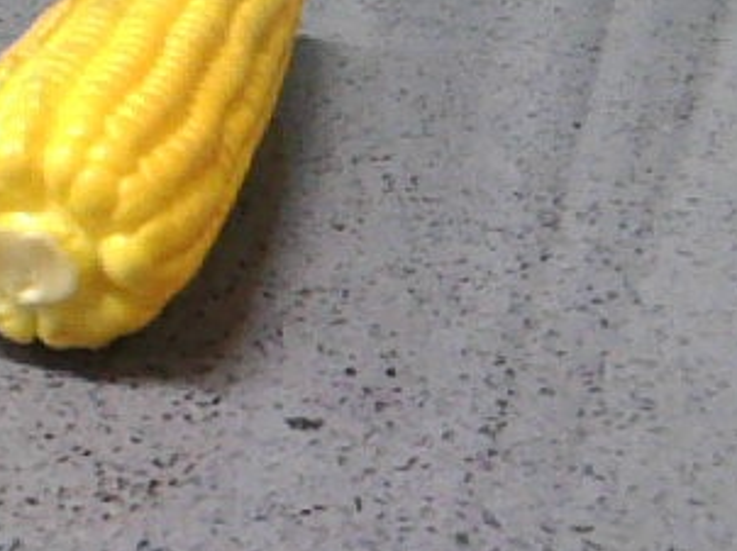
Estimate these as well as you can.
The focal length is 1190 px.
the bright yellow corn cob @ (118, 113) camera range (centimeters) = 20
the point at (401, 323) camera range (centimeters) = 23
the point at (67, 64) depth value (centimeters) = 20
camera range to the point at (79, 64) (centimeters) = 21
the point at (157, 213) range from camera (centimeters) = 20
the point at (150, 227) distance to camera (centimeters) = 19
depth of the point at (684, 354) (centimeters) = 24
3D dist the point at (684, 354) to the point at (67, 64) (centimeters) = 13
